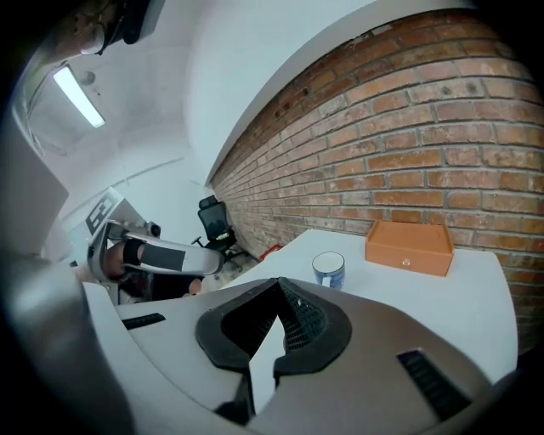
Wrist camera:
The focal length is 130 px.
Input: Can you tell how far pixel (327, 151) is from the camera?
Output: 0.44 metres
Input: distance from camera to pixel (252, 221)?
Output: 1.34 metres
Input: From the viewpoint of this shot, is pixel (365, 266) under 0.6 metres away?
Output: Yes
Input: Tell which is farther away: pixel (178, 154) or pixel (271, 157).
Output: Pixel (178, 154)
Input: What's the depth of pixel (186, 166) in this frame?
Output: 2.24 metres
